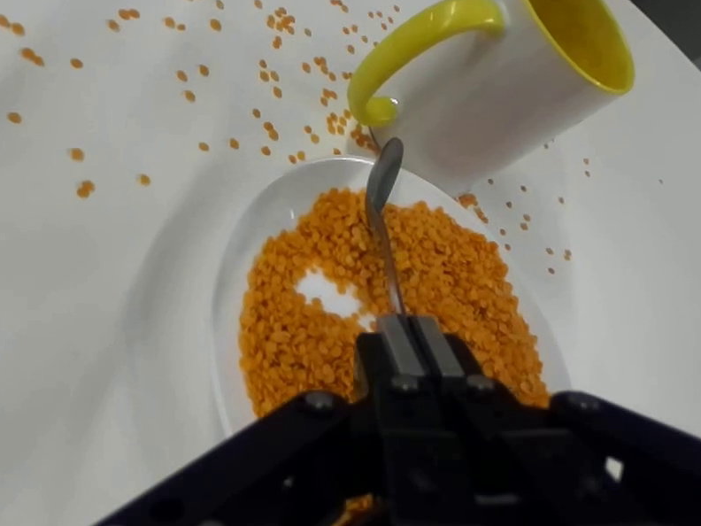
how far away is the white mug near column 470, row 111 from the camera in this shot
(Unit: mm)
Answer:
About 279 millimetres.
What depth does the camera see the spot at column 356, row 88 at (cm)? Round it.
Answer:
About 27 centimetres.
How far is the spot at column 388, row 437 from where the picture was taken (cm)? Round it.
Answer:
About 10 centimetres.
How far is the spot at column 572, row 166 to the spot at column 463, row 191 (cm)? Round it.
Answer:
About 14 centimetres.
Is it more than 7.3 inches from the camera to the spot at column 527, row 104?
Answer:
Yep.
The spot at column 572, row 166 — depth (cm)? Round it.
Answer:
About 44 centimetres.
